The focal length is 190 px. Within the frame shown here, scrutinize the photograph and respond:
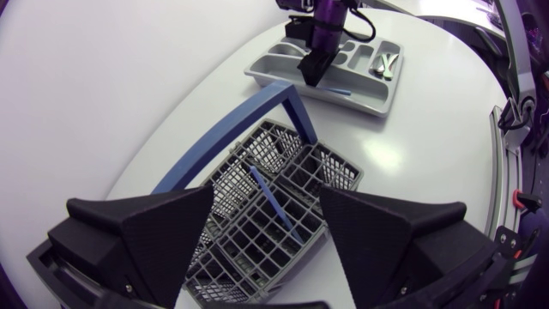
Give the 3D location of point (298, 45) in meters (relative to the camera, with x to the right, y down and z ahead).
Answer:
(0.101, -0.293, 0.550)

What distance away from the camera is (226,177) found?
0.225 metres

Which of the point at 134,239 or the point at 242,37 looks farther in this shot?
the point at 242,37

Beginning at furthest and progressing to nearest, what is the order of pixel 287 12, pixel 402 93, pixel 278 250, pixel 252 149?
pixel 287 12 → pixel 402 93 → pixel 252 149 → pixel 278 250

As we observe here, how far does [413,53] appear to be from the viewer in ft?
1.318

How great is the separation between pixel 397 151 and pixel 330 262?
0.700 ft

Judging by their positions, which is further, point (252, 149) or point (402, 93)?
point (402, 93)

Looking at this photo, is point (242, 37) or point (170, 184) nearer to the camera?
point (170, 184)

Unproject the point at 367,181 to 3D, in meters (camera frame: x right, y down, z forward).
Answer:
(0.162, 0.066, 0.277)

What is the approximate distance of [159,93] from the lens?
0.576 m

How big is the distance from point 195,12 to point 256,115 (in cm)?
64.9

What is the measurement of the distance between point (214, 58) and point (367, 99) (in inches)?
22.58

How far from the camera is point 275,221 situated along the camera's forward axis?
176 millimetres

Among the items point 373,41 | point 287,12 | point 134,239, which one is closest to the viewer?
point 134,239

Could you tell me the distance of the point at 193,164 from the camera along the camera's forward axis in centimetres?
11.9

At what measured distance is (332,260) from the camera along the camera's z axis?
0.744 ft

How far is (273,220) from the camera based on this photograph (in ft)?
0.568

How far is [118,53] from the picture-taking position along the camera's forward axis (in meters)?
0.415

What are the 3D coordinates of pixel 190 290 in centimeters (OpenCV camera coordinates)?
(-8.0, 15.9, 14.8)

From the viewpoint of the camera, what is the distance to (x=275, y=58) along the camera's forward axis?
0.486 m

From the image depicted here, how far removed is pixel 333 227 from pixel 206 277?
162mm

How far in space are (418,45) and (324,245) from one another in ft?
2.044

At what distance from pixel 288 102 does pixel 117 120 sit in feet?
1.946
